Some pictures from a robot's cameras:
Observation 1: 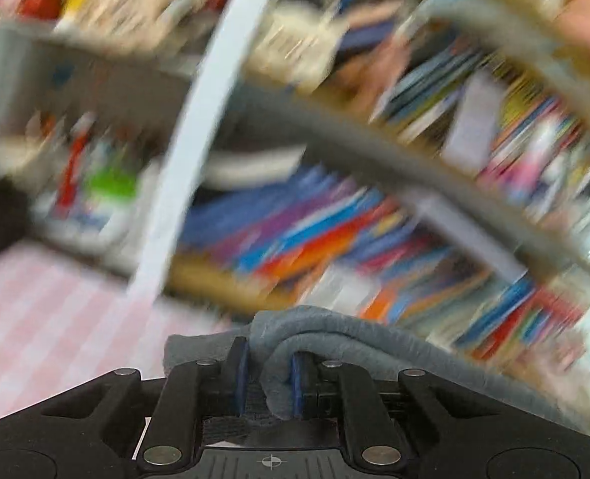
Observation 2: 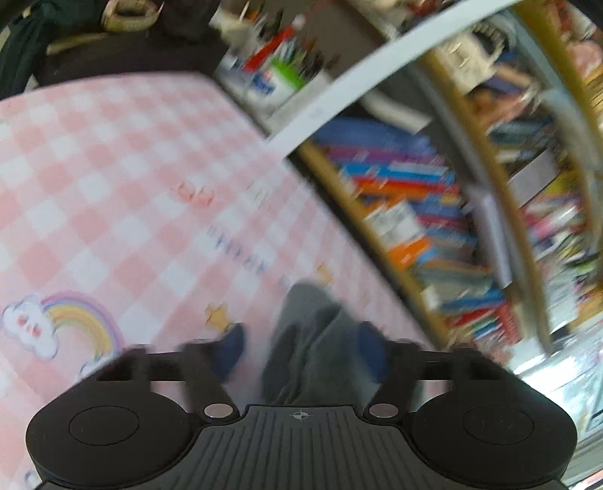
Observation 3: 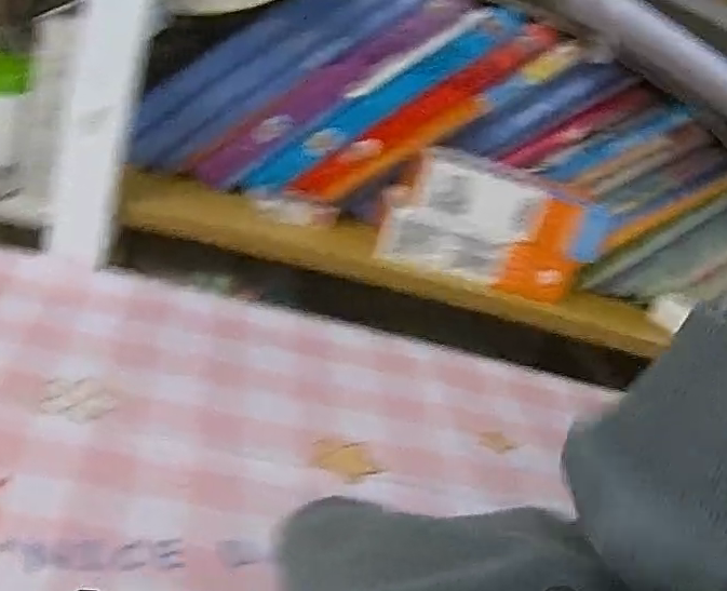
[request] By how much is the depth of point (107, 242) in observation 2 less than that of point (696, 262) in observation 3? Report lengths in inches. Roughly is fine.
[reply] 20
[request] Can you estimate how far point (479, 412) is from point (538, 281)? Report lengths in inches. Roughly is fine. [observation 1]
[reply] 29
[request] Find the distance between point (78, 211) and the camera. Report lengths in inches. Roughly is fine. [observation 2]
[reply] 5
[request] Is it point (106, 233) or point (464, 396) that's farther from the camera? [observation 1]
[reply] point (106, 233)
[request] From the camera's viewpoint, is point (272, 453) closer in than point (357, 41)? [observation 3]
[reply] yes
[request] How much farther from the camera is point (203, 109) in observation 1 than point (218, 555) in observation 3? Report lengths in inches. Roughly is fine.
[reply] 3
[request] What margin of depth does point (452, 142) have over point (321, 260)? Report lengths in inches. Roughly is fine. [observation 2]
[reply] 4
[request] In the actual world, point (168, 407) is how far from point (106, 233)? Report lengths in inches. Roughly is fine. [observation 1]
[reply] 19
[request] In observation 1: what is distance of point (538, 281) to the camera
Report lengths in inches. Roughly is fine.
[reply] 25
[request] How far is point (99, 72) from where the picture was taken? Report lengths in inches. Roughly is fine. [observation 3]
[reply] 18
